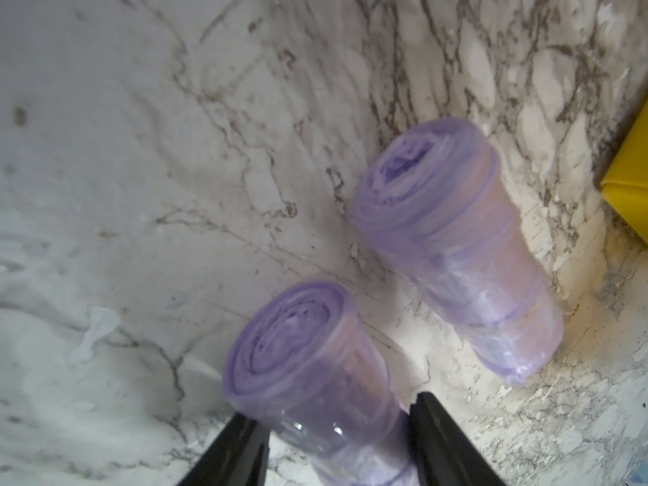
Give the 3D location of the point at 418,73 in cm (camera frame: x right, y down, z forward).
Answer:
(2.8, -4.6, 7.8)

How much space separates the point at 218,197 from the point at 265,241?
0.65 inches

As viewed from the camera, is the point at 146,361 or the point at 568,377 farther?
the point at 568,377

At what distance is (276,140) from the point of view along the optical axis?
0.071 metres

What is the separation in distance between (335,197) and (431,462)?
7.1 centimetres

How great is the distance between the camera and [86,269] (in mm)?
65

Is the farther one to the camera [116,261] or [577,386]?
[577,386]

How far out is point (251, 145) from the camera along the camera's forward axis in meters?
0.069

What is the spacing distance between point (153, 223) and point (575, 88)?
0.154 m

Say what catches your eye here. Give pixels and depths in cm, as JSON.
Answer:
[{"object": "desk", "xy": [71, 210], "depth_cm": 6.1}]

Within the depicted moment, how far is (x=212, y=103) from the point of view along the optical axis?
6.3 cm

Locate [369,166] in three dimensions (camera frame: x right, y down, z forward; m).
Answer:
(0.014, -0.021, 0.082)

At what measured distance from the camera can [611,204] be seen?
0.417 feet

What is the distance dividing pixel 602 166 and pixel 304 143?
15.1 cm

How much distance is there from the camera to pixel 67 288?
0.214 ft

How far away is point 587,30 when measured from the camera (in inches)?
3.79

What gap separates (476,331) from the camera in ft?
0.277

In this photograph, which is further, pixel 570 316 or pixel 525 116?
pixel 570 316
